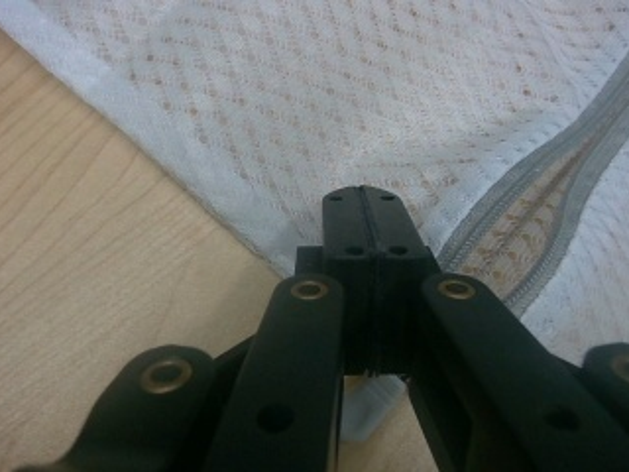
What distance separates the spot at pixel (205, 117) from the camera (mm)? about 124mm
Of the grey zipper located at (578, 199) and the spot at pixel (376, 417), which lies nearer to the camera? the spot at pixel (376, 417)
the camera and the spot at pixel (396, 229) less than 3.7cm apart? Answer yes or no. no
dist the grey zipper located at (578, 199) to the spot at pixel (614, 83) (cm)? about 4.7cm
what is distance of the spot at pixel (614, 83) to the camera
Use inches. about 5.3in
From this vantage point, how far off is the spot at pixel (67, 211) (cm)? about 11.4cm
